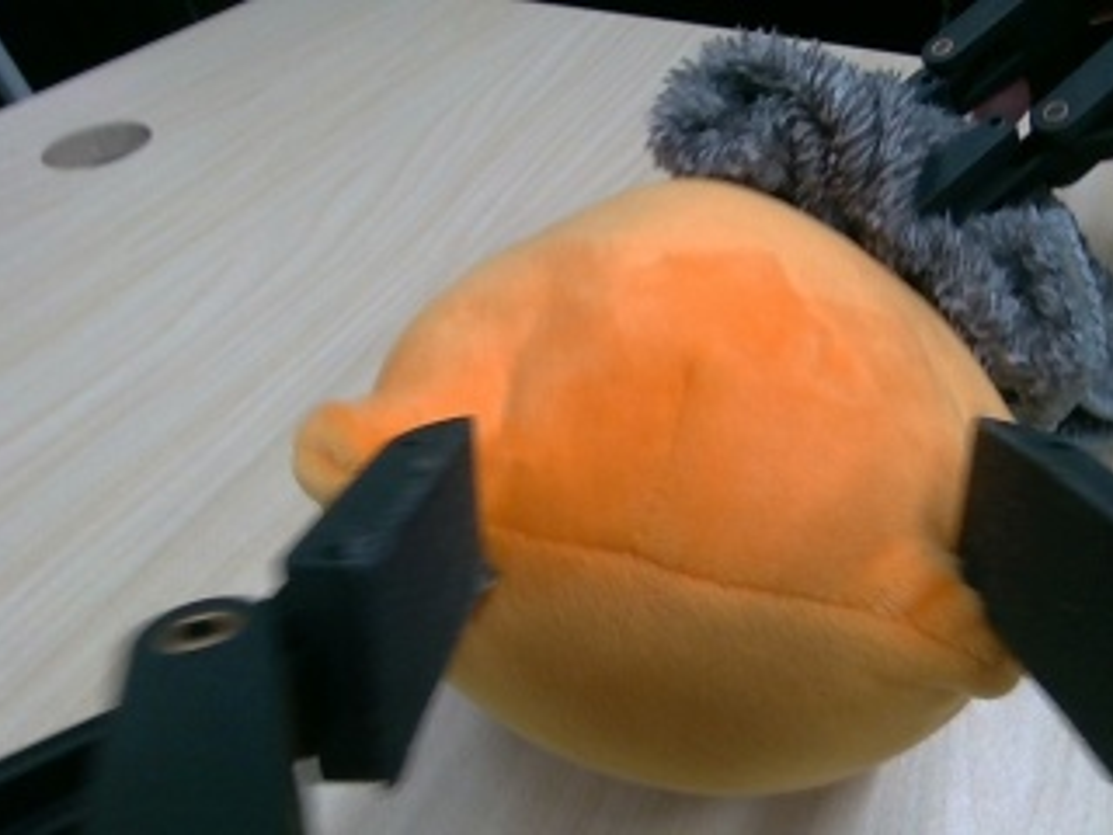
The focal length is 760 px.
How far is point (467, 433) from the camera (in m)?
0.086
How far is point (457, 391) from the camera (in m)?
0.095
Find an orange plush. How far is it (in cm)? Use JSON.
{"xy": [721, 391], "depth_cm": 8.8}
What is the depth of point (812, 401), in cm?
8.9
